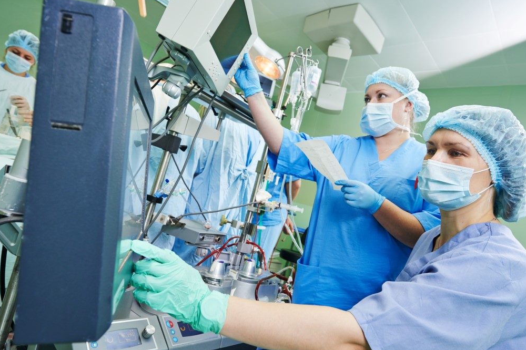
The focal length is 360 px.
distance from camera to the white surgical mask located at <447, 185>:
80.1 cm.
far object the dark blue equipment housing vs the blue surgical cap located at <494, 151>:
The blue surgical cap.
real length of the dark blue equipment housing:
33.6 cm.
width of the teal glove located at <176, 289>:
8.5 cm.
